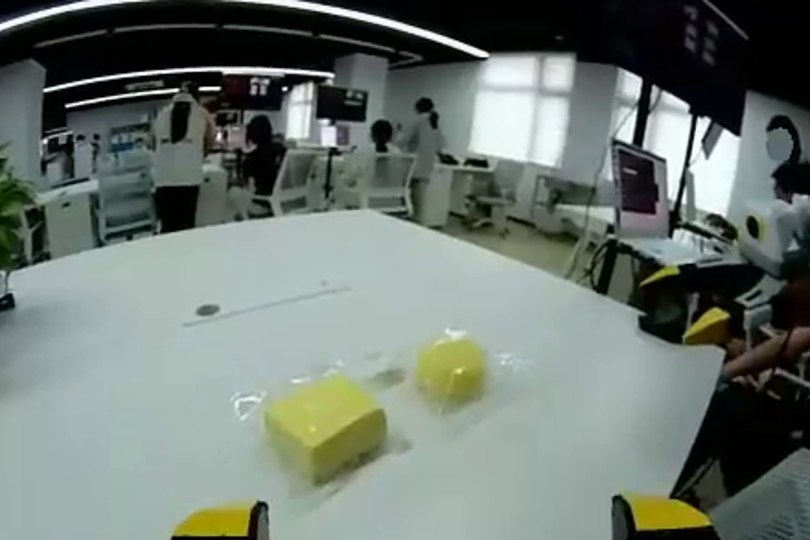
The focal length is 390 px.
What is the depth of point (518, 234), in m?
4.73
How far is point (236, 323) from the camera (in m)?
0.50
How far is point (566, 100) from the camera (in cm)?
435.9
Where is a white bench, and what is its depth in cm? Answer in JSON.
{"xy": [124, 415], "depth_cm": 29.5}
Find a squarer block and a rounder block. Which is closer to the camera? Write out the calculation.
Squarer block: pixel (326, 426), depth: about 29.4 cm
Rounder block: pixel (453, 367), depth: about 40.9 cm
Compare the depths: 29.4 < 40.9
Closer to the camera: squarer block
